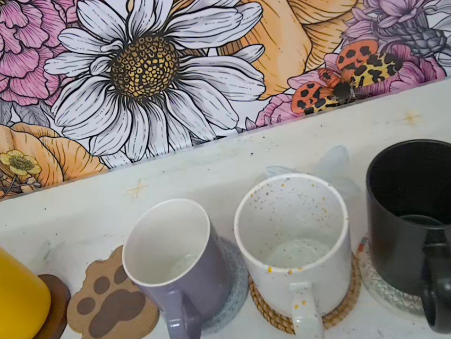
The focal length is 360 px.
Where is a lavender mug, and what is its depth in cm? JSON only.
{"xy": [187, 290], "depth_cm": 30.4}
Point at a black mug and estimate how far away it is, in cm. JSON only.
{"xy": [427, 181], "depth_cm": 30.3}
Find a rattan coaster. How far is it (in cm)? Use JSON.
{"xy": [342, 310], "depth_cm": 32.2}
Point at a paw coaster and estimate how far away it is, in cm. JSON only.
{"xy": [112, 312], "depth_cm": 39.9}
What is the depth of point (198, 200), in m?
0.47
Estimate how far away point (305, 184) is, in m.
0.32
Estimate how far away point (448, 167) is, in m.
0.28
